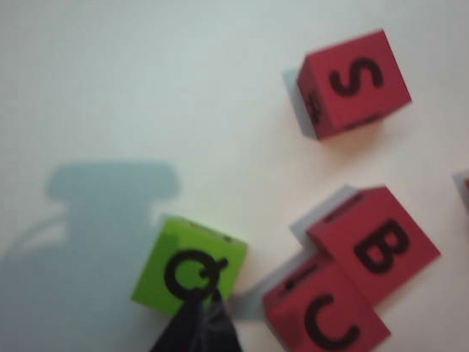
Exercise: find the lateral displacement from the fingertips to the lime green block at (193, 256). Tell me briefly.

20mm to the left or so.

Estimate the gripper-frame move that brings the fingertips to the pink-red cube at (317, 311). Reply in plain English.

50mm to the right, 106mm down and 82mm forward to reach the pink-red cube at (317, 311).

so is the pink-red block at (370, 235) left of the tool tip or what

no

Tell me whether the jaws would still fall short of the lime green block at (193, 256) once pushed 200mm along their axis.

no

Robot, how far forward along the tool axis is the pink-red block at (370, 235) from your fingertips? Tell me briefly.

Still 107mm.

